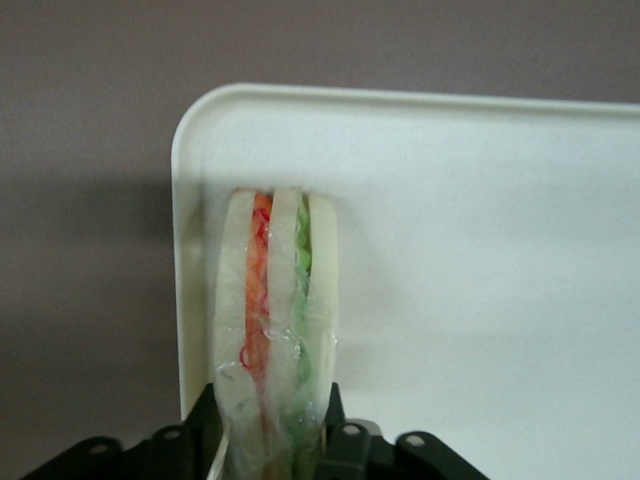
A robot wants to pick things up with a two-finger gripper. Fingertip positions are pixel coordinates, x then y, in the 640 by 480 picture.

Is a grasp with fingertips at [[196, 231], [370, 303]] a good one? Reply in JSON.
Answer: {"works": true}

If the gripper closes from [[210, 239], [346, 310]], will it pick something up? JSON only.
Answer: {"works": true}

